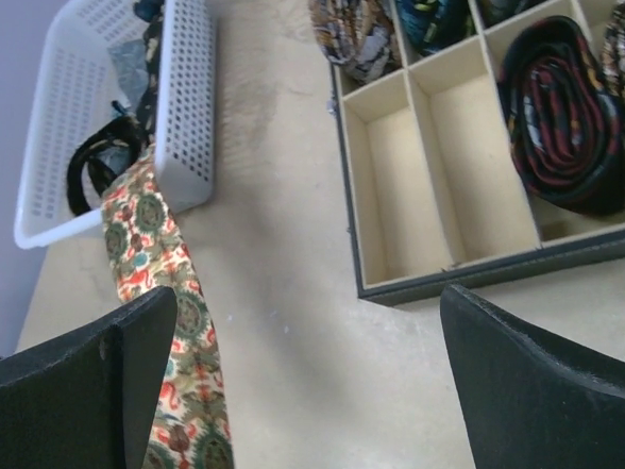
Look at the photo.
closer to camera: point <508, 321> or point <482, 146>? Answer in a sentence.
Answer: Looking at point <508, 321> and point <482, 146>, what sits nearer the lens is point <508, 321>.
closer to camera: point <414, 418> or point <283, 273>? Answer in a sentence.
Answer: Looking at point <414, 418> and point <283, 273>, what sits nearer the lens is point <414, 418>.
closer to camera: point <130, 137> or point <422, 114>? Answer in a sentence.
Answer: Looking at point <130, 137> and point <422, 114>, what sits nearer the lens is point <422, 114>.
